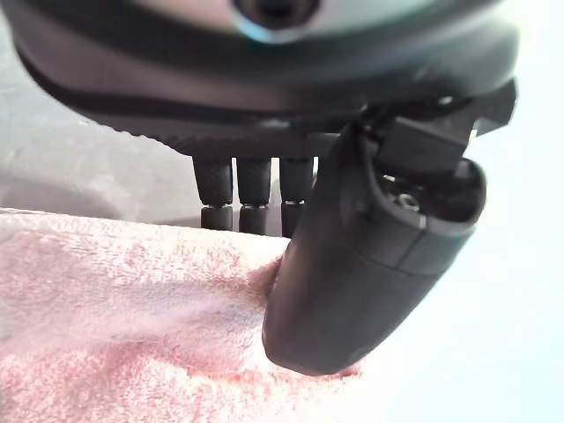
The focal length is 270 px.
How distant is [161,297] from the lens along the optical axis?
9.9 centimetres

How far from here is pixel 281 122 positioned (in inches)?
2.38

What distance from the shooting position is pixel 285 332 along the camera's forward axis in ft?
0.279

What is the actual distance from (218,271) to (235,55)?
67mm

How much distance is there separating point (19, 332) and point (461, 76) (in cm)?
16.8

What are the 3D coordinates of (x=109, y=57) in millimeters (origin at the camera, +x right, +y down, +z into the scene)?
(-30, -29, 47)

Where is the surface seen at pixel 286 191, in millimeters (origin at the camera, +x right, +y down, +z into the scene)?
(2, -17, 145)

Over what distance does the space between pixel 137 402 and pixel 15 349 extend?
0.191 feet

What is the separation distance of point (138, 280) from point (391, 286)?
8.3 centimetres

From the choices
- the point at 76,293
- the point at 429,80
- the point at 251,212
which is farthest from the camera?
the point at 251,212

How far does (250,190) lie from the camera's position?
0.489 ft

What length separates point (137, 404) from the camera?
11.0 cm

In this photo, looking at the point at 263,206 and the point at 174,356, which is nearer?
the point at 174,356

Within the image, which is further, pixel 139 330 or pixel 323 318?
pixel 139 330

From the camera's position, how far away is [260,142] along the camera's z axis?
90mm

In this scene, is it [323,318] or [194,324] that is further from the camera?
[194,324]

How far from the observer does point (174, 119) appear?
6.0cm

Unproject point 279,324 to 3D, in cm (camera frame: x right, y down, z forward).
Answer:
(-0.1, 3.3, 8.6)

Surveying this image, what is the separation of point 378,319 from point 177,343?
8.6 centimetres

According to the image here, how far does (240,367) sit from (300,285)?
6.8 centimetres

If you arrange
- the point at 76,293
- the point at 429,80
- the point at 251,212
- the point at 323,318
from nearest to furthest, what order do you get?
1. the point at 429,80
2. the point at 323,318
3. the point at 76,293
4. the point at 251,212

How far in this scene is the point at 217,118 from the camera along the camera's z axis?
5.9cm

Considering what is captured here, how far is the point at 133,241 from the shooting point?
0.299 feet
